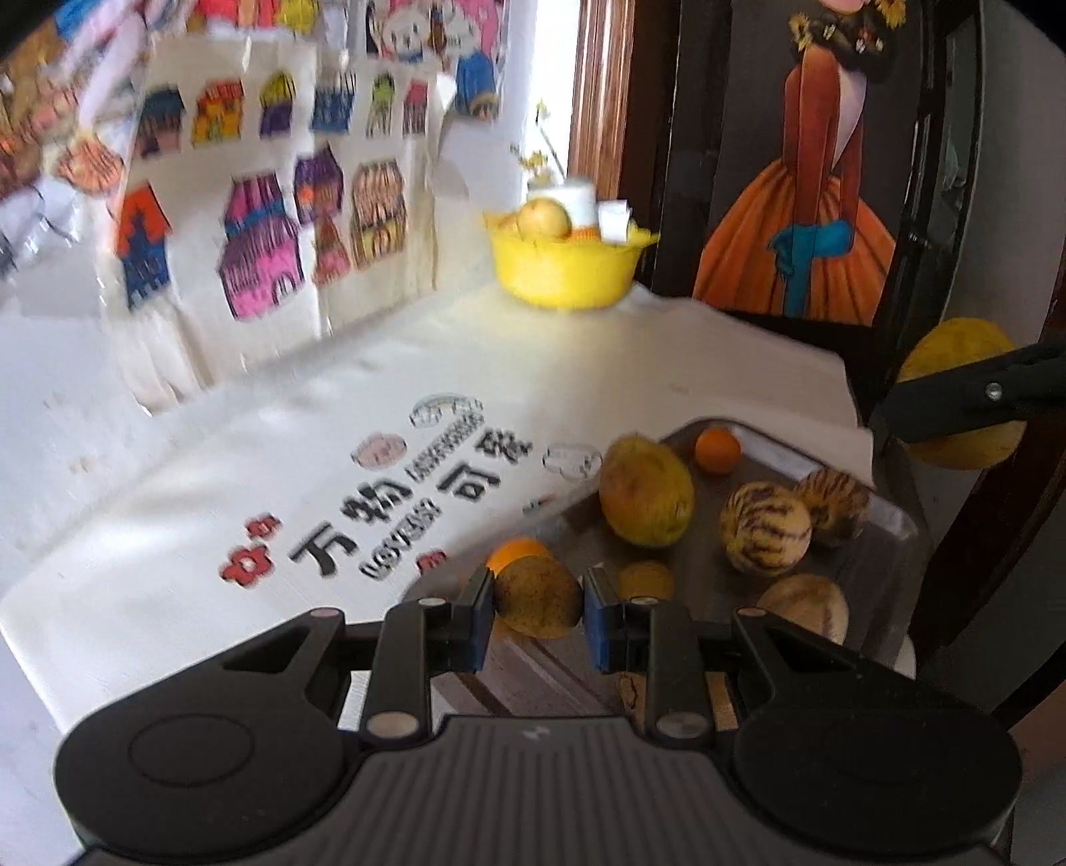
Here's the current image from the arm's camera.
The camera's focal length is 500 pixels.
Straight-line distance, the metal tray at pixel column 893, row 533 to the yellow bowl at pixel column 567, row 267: 0.413 m.
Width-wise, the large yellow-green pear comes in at 0.052 m.
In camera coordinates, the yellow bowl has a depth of 0.511 m.
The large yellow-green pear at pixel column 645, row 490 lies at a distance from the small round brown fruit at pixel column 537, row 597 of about 0.123 m.
